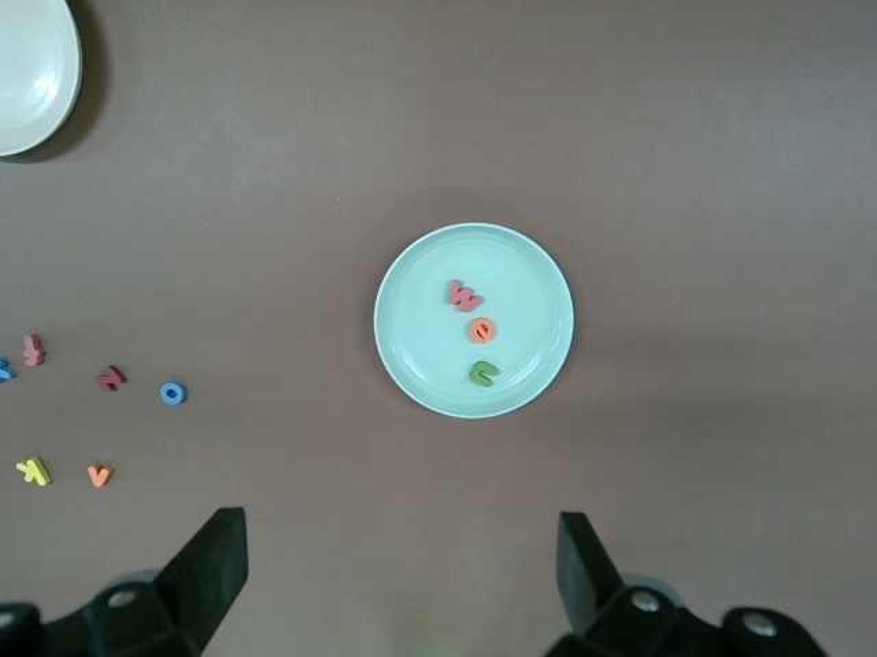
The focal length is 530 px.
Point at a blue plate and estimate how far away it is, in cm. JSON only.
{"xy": [428, 349], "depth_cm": 55.5}
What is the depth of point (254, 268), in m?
0.549
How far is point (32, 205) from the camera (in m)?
0.543
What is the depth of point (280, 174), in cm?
52.8
